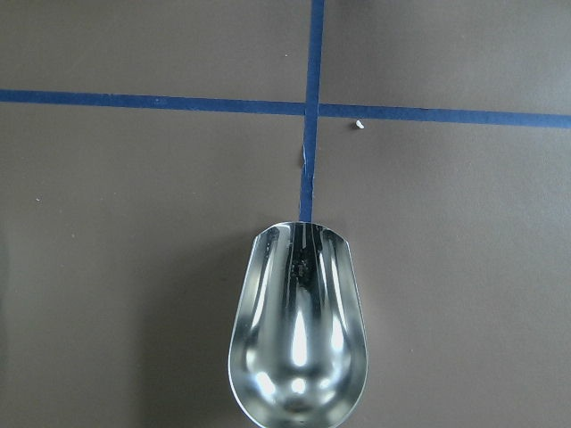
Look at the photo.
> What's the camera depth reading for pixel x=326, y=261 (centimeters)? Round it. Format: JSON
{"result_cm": 31}
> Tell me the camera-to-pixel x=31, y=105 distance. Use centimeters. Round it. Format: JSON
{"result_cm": 33}
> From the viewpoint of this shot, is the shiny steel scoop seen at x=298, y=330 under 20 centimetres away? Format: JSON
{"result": false}
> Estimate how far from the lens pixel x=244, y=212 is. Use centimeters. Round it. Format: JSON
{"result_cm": 33}
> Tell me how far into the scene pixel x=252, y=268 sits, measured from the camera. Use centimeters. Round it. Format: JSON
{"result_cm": 30}
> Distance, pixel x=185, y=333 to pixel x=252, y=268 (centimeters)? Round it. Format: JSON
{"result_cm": 8}
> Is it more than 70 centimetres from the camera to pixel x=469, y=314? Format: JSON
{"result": false}
